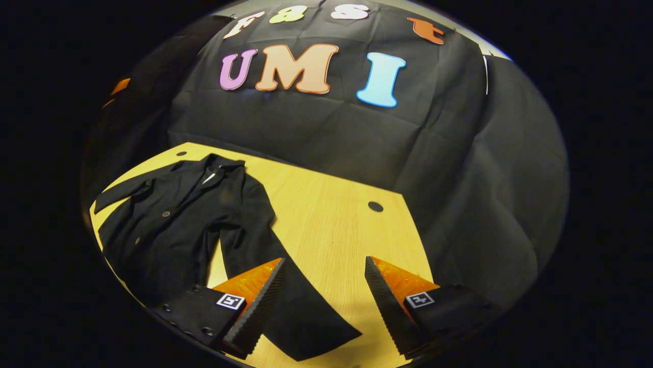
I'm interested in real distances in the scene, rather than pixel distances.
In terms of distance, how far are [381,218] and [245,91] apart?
3.006 feet

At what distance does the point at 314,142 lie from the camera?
711mm

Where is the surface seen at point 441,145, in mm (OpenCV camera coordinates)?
(512, -270, 566)

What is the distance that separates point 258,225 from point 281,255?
9.4 cm

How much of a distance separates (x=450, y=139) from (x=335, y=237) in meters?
0.683

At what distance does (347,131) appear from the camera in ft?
2.135

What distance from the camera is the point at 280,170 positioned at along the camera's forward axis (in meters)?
0.602

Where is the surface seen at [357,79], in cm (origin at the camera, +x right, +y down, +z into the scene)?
(13.9, -56.1, 51.2)

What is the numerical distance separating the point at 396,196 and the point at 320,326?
1.873 ft

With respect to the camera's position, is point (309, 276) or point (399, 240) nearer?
point (309, 276)

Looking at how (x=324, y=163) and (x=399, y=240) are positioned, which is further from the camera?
(x=324, y=163)

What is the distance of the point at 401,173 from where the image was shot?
2.239ft

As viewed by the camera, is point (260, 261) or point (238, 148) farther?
point (238, 148)

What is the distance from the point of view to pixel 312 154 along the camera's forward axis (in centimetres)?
74.0

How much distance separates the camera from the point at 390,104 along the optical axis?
541 mm

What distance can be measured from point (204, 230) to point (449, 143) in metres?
0.925

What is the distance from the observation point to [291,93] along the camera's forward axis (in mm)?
604

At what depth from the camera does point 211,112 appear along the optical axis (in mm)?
709

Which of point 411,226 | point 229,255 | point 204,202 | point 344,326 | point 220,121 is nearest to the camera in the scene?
point 344,326

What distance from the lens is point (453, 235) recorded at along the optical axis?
1.909ft

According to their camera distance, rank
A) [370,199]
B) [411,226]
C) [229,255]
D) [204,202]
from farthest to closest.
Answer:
[370,199], [411,226], [204,202], [229,255]

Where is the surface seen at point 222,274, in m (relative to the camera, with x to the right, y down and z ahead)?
(-0.175, 0.147, 0.225)

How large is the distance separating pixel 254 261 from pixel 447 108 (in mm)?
888
